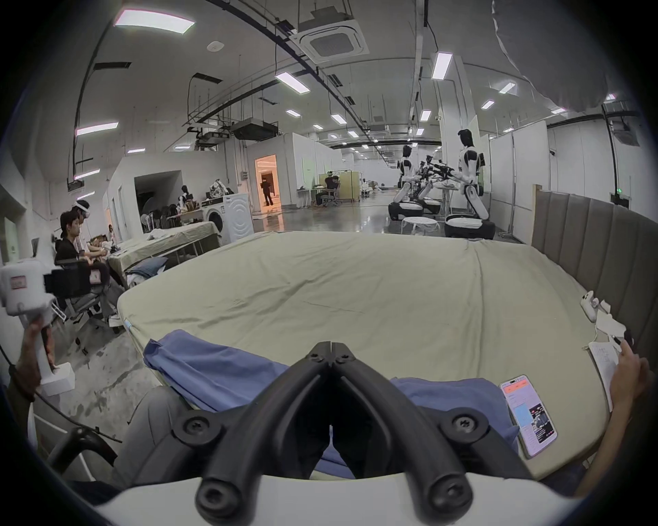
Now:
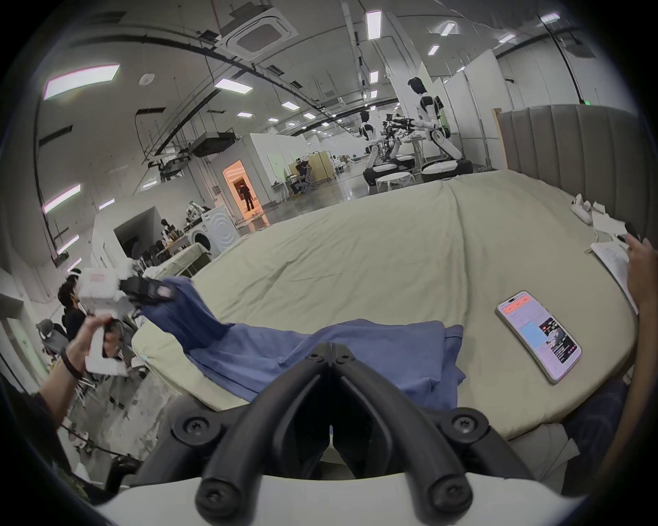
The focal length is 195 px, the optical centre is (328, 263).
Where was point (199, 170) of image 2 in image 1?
[234, 151]
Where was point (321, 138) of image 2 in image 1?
[357, 159]
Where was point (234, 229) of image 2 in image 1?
[250, 220]
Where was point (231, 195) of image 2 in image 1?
[256, 185]
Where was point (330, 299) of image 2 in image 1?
[348, 337]
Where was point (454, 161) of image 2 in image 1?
[480, 220]
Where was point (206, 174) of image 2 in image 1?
[239, 157]
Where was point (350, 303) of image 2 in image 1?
[368, 347]
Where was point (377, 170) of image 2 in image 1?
[402, 206]
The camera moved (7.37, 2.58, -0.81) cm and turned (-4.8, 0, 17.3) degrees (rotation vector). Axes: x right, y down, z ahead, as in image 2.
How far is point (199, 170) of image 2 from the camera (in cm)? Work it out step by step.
Same point in image 1: (234, 151)
Lens distortion: too large to triangulate
Estimated depth ≈ 622.0 cm
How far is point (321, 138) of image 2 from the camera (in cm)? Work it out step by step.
Same point in image 1: (357, 159)
Lens distortion: too large to triangulate
Estimated depth ≈ 720.9 cm
